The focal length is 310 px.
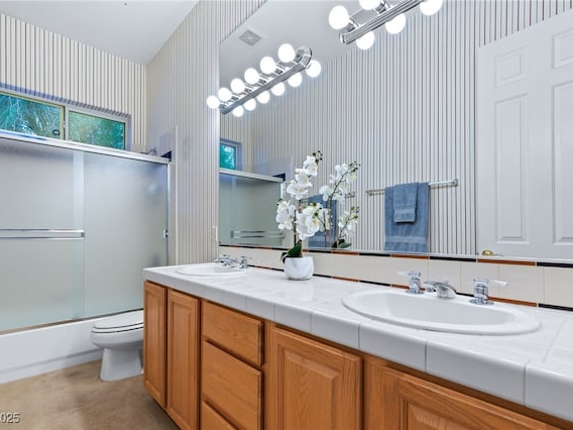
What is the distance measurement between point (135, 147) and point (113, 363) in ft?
7.22

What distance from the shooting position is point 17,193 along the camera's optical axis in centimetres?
225

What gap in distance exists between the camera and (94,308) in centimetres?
251

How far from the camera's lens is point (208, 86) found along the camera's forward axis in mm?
2297

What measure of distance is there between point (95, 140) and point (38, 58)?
2.67 ft

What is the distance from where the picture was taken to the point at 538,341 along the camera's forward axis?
0.60 meters

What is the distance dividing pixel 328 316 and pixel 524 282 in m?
0.59

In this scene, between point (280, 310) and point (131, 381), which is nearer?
point (280, 310)

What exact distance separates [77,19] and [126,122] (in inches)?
39.4

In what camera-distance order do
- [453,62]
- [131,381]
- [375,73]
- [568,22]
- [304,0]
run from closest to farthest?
1. [568,22]
2. [453,62]
3. [375,73]
4. [304,0]
5. [131,381]

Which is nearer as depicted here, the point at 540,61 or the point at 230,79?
the point at 540,61

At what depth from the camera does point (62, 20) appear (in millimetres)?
2669

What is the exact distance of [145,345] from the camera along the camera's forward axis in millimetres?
1727

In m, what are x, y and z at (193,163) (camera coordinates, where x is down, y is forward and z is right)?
(-0.42, 2.49, -0.75)

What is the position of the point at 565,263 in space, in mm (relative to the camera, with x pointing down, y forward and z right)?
(131, 833, 749)

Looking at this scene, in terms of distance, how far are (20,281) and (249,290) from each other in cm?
213

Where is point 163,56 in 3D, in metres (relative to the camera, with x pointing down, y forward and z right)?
(-1.57, 3.05, -1.21)

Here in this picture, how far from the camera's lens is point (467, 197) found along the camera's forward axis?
103 centimetres

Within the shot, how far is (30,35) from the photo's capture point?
8.96 feet

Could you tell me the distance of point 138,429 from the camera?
1.55 metres

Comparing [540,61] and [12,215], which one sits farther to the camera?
[12,215]

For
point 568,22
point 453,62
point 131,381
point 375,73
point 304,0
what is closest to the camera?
point 568,22

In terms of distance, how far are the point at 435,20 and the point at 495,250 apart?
0.83m
